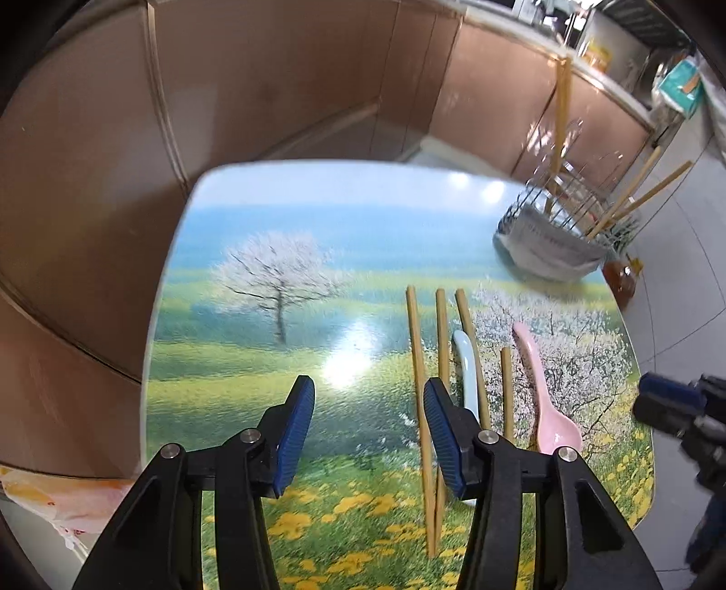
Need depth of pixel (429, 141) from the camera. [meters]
1.163
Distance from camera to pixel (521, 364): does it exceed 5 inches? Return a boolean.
true
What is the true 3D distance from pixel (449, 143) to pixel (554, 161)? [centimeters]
113.6
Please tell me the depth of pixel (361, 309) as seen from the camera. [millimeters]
239
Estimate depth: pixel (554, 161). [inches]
7.9
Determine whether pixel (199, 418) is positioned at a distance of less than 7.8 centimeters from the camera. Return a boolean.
false
